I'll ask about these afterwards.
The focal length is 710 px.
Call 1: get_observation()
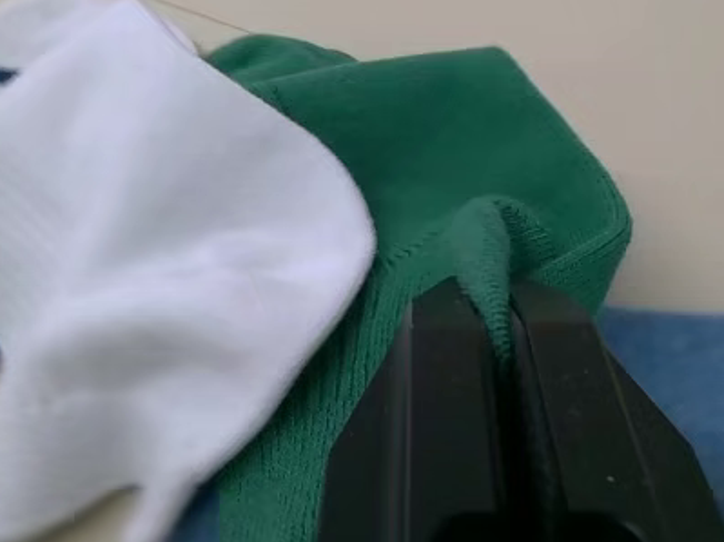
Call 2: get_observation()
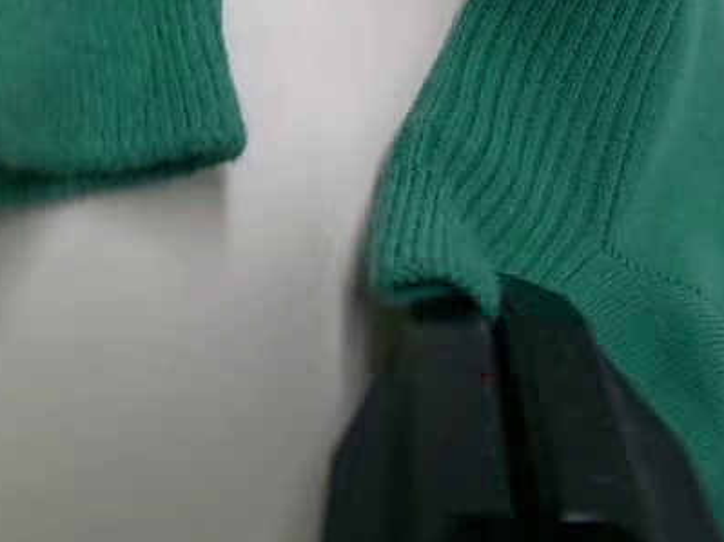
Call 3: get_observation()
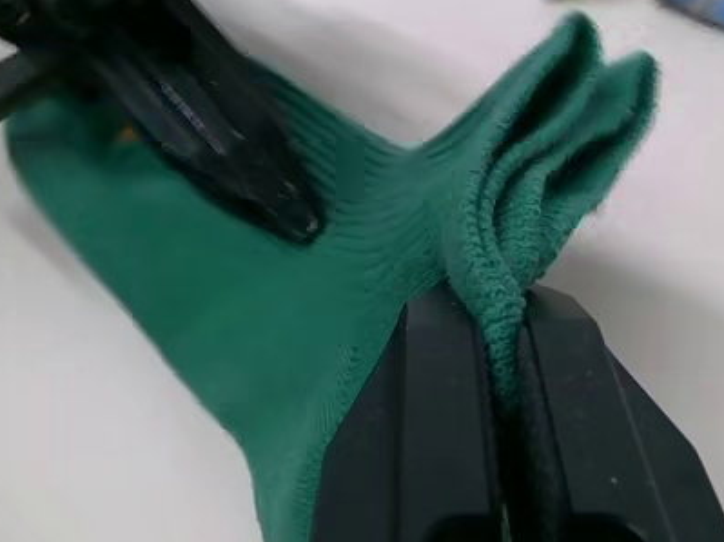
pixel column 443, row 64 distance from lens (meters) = 0.22
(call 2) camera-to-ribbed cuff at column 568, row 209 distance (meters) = 0.11
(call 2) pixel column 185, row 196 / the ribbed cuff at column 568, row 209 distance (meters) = 0.06
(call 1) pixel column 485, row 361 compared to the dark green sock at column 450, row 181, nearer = pixel column 485, row 361
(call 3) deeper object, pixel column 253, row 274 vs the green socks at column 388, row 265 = pixel column 253, row 274
